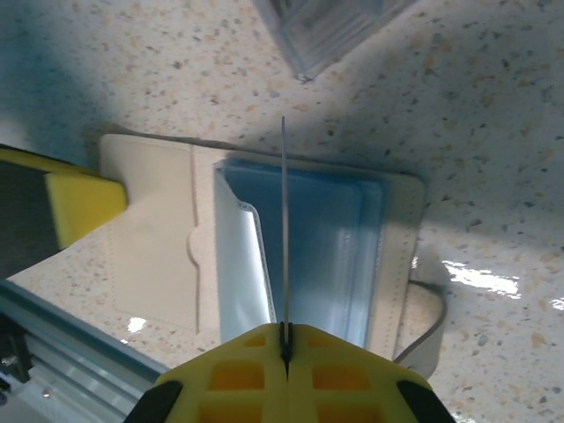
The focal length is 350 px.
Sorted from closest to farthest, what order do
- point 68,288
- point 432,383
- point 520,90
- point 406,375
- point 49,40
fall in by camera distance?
point 406,375 → point 520,90 → point 432,383 → point 49,40 → point 68,288

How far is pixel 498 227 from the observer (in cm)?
11.3

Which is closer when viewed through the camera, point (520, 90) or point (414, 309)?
point (520, 90)

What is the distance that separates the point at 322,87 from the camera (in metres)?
0.125

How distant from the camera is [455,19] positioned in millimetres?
101

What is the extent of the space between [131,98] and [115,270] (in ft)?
0.375

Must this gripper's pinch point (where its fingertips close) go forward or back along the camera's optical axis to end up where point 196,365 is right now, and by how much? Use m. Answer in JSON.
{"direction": "back", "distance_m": 0.024}

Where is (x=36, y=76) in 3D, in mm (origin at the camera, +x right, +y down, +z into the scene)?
(-144, -81, 200)

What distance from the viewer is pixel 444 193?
0.117 m

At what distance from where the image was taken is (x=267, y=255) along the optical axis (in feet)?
0.458

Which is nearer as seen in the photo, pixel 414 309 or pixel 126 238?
pixel 414 309

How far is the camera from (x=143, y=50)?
158mm

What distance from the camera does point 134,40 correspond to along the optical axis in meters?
0.158

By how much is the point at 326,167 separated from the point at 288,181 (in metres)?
0.016

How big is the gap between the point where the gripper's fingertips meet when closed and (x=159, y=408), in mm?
43

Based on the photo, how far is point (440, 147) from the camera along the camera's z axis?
0.372ft

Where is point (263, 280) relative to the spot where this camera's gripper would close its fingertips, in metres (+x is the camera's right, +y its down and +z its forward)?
(-0.009, -0.007, 0.050)

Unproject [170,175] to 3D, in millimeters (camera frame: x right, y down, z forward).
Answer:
(-57, -20, 174)

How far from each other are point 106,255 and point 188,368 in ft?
0.603

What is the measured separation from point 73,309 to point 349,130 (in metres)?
0.260

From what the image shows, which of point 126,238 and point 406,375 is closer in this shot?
point 406,375

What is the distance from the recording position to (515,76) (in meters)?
0.098

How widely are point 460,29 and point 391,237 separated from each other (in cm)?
7.1

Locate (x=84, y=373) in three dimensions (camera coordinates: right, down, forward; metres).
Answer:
(-0.174, 0.138, 0.298)

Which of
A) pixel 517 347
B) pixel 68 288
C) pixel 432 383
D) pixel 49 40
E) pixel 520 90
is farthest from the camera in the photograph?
pixel 68 288

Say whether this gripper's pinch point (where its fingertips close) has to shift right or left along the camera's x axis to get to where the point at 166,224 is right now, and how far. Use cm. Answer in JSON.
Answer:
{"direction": "left", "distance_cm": 6.4}

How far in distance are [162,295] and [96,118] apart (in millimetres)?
108
